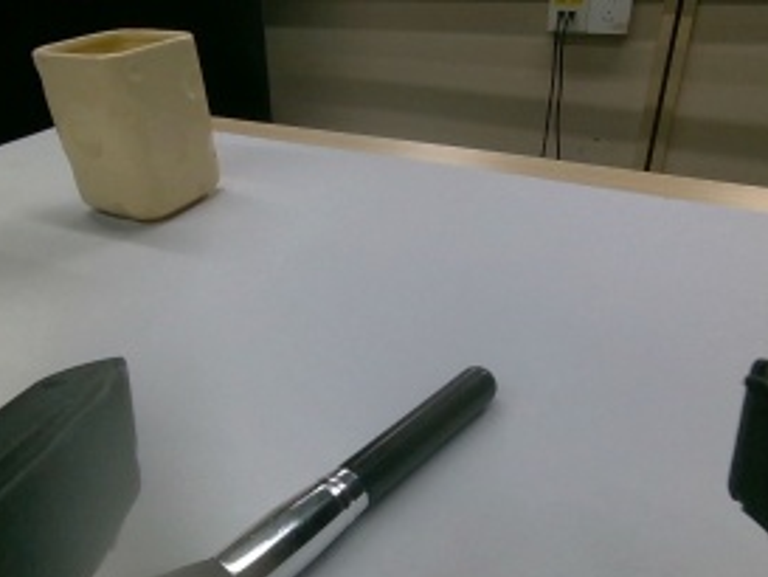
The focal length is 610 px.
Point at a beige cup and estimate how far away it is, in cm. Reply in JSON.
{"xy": [122, 77], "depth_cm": 36.1}
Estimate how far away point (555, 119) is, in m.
1.443
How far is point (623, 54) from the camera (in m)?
1.313
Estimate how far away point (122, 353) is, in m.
0.295
